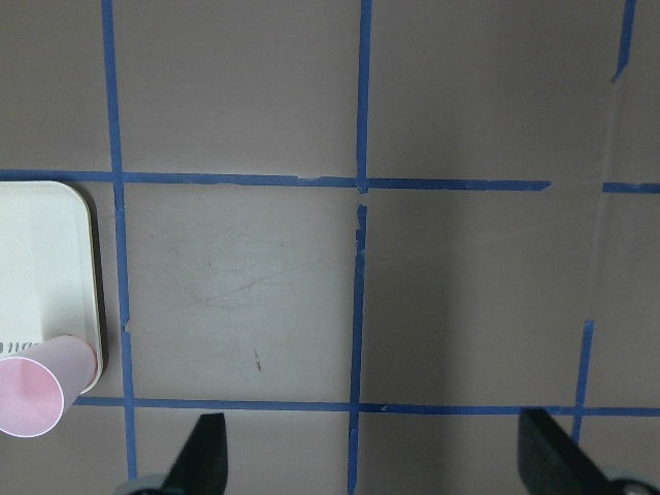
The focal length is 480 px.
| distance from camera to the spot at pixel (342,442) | 52.2 centimeters |
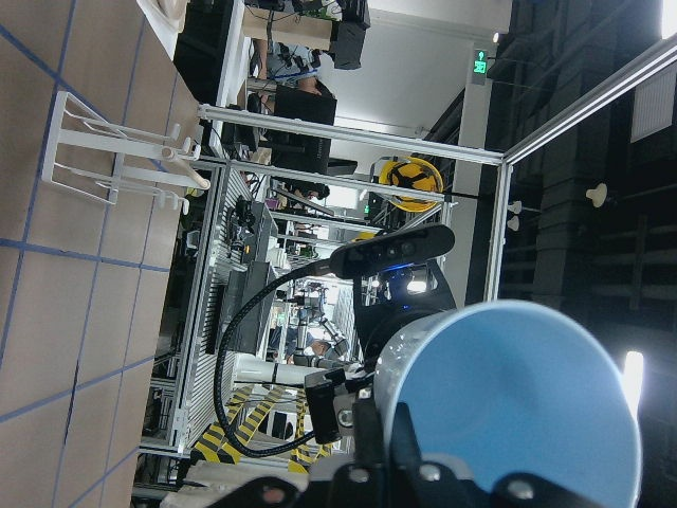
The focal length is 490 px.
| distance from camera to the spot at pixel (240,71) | 222.8 centimeters |
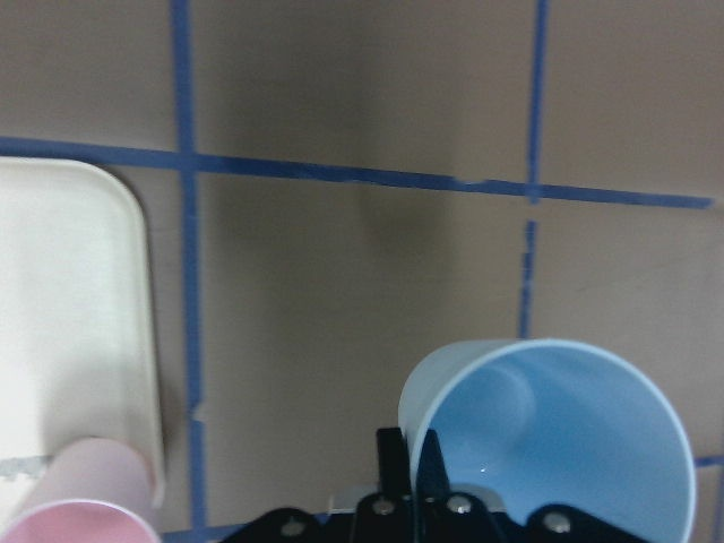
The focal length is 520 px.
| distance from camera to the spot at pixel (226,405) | 34.1 centimeters |
